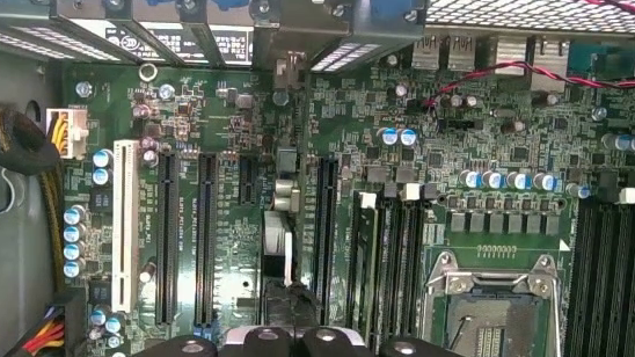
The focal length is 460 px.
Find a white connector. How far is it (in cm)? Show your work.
Pixel: (124, 286)
Endpoints: (124, 312), (127, 140)
Size in the image = √((127 - 124)² + (312 - 140)²) = 172 px
True size ≈ 8.6 cm
Distance from the camera = focal length · true size / size in the image = 460 · 8.6 / 172 = 23.0 cm
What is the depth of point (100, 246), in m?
0.24
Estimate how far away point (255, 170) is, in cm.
23.4
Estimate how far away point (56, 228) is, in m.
0.23
